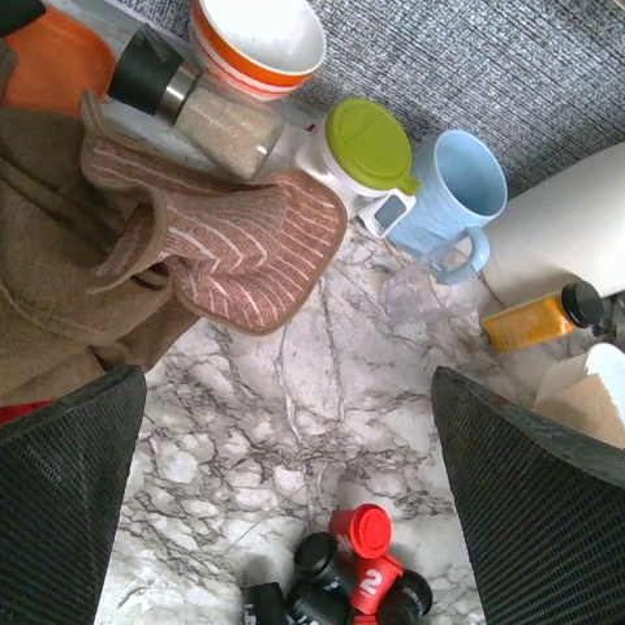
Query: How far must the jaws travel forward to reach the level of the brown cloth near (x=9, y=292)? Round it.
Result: 10 centimetres more.
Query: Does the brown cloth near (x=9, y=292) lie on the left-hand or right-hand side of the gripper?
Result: Going by the photo, left.
